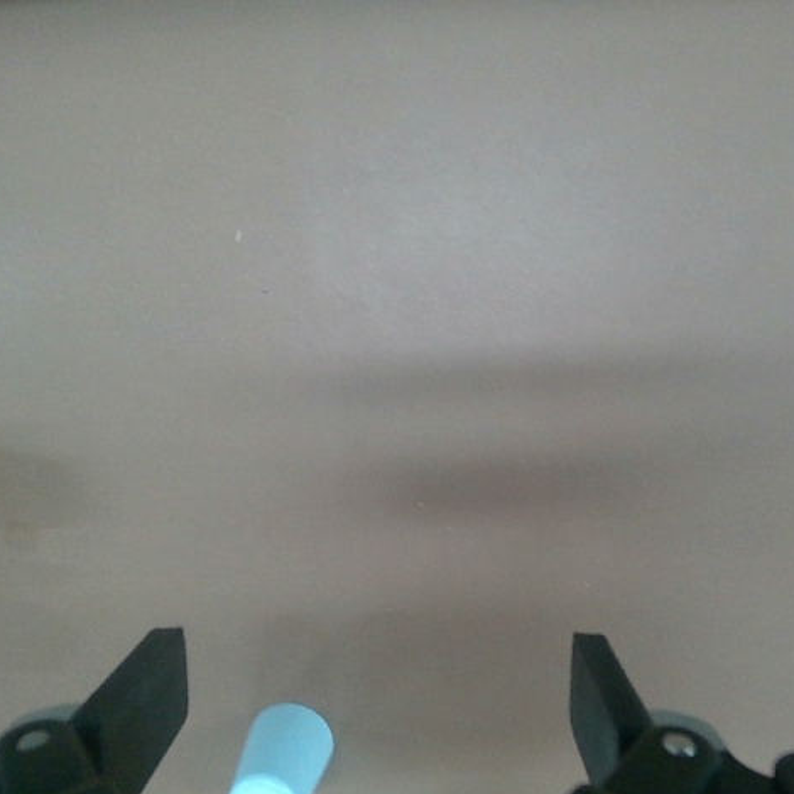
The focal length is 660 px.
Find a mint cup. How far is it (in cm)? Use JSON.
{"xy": [291, 739], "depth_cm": 54.2}
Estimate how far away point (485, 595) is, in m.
0.553
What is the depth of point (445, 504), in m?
0.542
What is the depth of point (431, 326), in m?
0.518
